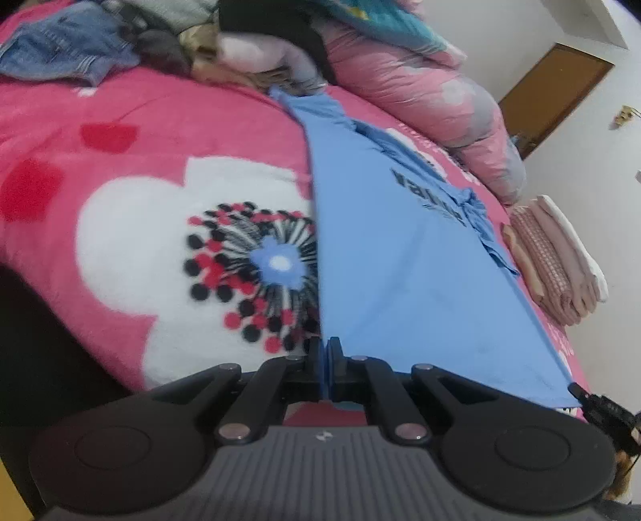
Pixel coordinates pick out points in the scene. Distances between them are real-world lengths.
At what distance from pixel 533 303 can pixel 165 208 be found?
702 mm

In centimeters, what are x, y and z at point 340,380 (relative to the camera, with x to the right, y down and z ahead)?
(0.6, 3.5, 9.5)

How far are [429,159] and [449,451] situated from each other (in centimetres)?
72.9

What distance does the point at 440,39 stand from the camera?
1.844 ft

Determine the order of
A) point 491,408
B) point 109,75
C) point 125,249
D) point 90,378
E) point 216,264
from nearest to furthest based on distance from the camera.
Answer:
point 491,408
point 90,378
point 125,249
point 216,264
point 109,75

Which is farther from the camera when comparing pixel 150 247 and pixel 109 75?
pixel 109 75

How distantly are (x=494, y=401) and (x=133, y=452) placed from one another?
89 mm

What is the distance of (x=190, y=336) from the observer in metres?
0.142

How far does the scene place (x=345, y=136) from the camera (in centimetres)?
40.8

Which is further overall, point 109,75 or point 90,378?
point 109,75

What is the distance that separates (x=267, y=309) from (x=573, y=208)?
1.960 metres

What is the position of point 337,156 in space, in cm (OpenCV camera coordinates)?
(1.9, -14.5, 34.6)

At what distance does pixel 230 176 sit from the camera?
8.91 inches

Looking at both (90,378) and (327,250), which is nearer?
(90,378)

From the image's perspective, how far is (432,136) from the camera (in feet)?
2.642

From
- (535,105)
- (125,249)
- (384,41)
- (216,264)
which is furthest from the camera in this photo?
(535,105)

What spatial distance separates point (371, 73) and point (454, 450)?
768mm

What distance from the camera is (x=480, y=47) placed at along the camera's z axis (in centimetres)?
174.8

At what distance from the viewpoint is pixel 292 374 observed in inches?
3.80

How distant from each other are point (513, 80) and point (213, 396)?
124.61 inches

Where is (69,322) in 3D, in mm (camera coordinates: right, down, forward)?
(-123, 23, 105)

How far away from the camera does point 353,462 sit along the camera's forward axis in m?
0.051

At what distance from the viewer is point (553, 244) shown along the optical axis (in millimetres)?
568
